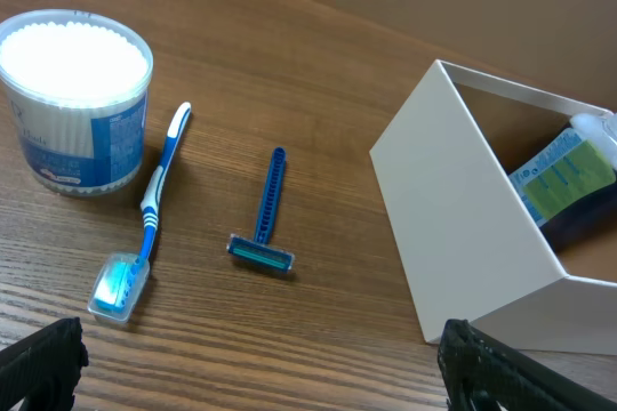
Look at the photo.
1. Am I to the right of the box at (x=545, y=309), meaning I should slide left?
no
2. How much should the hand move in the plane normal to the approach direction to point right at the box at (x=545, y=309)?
right 15.1 centimetres, down 6.4 centimetres
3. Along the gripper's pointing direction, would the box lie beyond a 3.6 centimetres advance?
yes
